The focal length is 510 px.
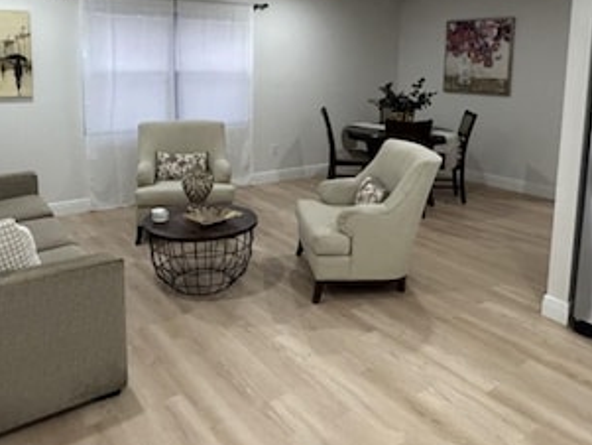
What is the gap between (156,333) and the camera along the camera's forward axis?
9.96 feet

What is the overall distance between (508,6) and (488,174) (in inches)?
81.0

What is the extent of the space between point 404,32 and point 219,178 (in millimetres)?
4045

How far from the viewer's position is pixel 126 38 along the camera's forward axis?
4826mm

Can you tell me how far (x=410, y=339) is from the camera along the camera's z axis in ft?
10.1

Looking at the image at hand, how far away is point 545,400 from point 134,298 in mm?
2379

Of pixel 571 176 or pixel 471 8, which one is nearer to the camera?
pixel 571 176

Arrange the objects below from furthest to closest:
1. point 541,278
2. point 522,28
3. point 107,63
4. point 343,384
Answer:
point 522,28 > point 107,63 > point 541,278 > point 343,384

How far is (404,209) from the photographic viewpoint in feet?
10.9

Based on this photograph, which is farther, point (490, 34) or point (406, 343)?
point (490, 34)

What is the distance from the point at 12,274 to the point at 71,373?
19.9 inches

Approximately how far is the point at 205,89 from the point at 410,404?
4059mm

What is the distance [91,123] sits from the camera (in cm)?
487

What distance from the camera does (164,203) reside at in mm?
4226

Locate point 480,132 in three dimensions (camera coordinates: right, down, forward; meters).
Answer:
(2.34, -1.19, 6.45)

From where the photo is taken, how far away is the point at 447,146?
5.65 m

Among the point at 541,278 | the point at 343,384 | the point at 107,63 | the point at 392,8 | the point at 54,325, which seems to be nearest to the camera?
the point at 54,325

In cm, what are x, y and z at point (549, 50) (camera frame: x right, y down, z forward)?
(283, -195, 553)

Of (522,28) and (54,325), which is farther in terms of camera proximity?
(522,28)

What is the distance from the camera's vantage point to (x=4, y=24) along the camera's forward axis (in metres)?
4.17

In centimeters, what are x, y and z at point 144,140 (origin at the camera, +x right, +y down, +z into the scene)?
(-142, -79, 467)

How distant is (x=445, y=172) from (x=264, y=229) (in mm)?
2736

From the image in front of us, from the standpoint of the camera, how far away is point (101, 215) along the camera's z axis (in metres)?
5.04
